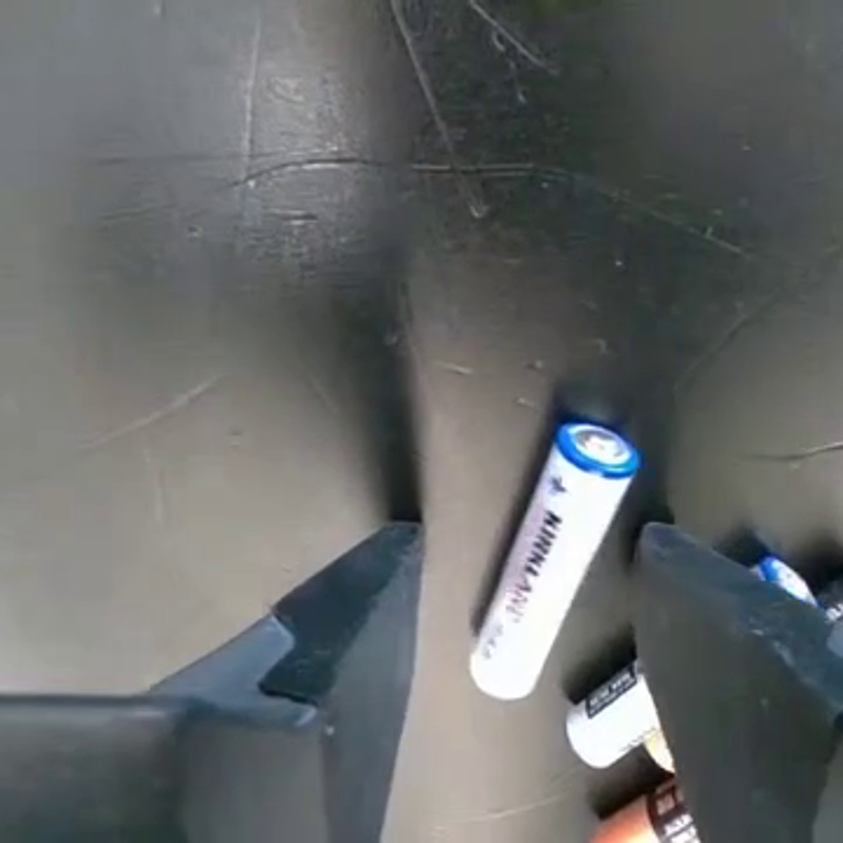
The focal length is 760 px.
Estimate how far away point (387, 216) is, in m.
0.083
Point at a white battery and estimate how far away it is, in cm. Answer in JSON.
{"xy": [549, 563], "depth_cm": 10.2}
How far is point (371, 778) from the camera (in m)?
0.076
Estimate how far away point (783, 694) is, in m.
0.066
